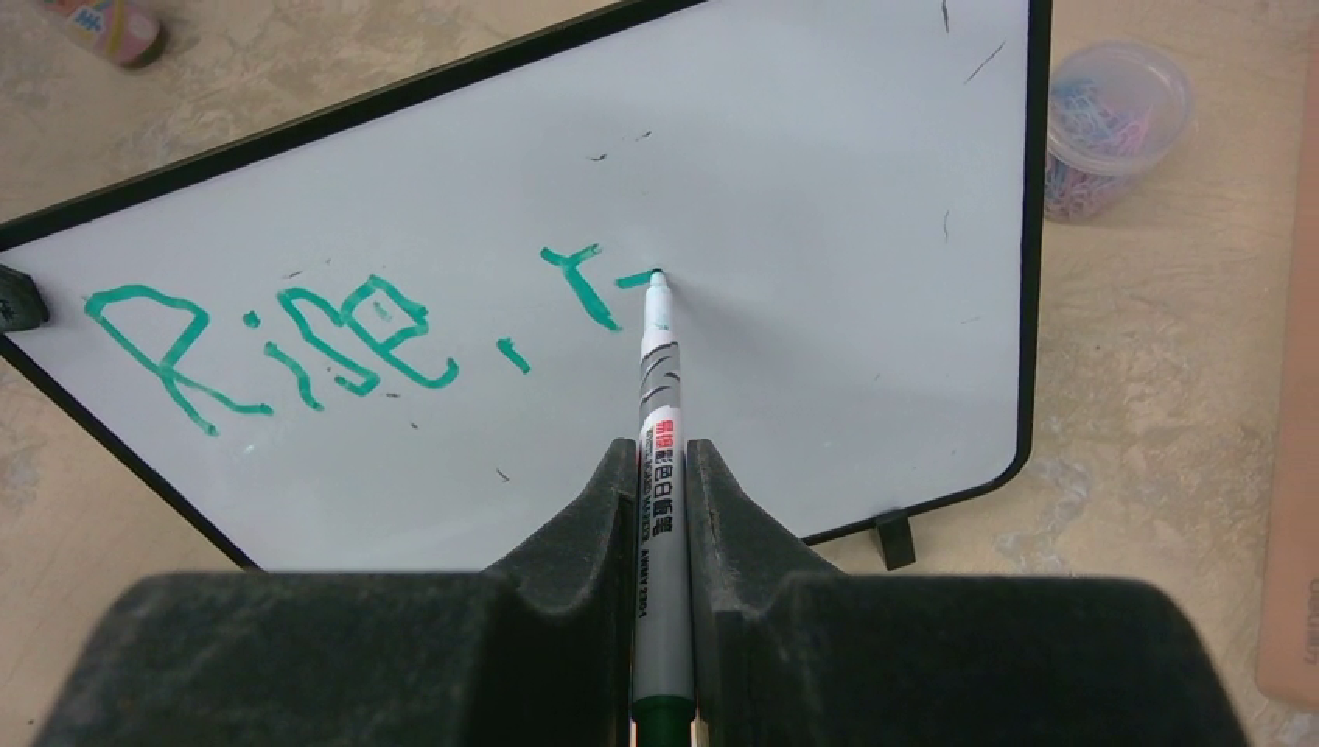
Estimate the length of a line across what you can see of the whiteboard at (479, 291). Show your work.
Physical size ~ 29.3 cm
Opposite edges: (13, 334), (1038, 241)
Apparent size = sqrt((1038 - 13)**2 + (334 - 241)**2) = 1029 px
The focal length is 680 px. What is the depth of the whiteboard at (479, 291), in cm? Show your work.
Depth = focal length * physical size / apparent size = 680 * 29.3 / 1029 = 19.4 cm
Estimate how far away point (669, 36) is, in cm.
15.6
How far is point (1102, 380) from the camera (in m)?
0.304
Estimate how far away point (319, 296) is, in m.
0.189
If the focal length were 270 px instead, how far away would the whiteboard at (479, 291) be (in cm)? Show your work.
Depth = focal length * physical size / apparent size = 270 * 29.3 / 1029 = 7.7 cm
